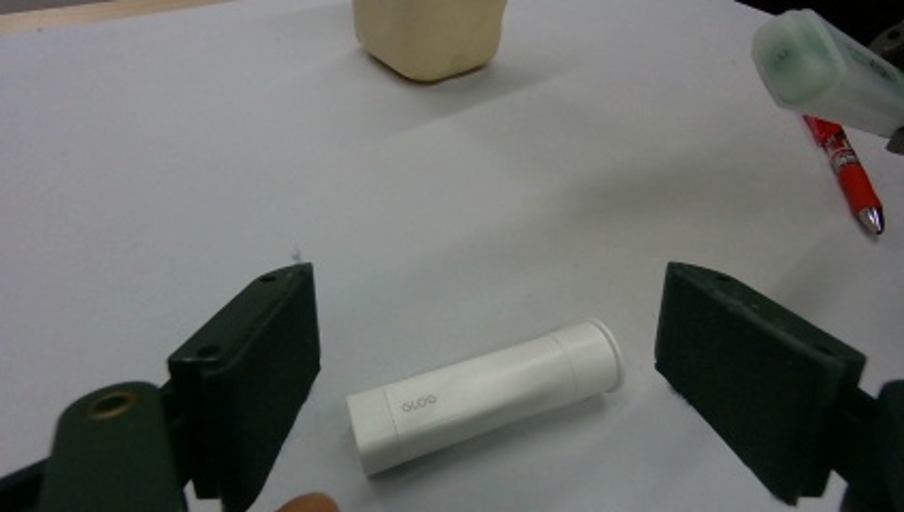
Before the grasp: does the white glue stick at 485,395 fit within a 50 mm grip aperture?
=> yes
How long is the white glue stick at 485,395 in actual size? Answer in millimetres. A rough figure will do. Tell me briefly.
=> Best guess, 86 mm.
